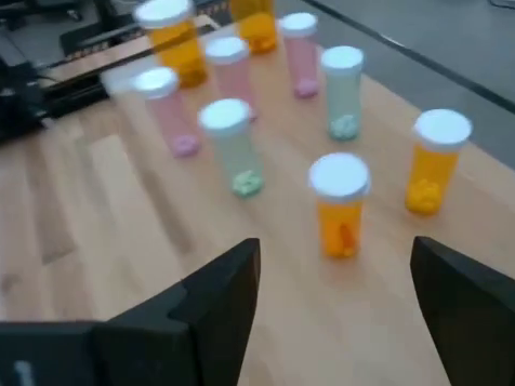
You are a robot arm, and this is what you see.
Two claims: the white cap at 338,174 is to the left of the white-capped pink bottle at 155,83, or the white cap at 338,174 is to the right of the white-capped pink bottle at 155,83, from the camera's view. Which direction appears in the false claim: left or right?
left
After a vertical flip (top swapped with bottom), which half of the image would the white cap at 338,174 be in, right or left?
right
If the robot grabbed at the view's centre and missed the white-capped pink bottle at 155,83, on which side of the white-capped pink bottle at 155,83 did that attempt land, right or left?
right
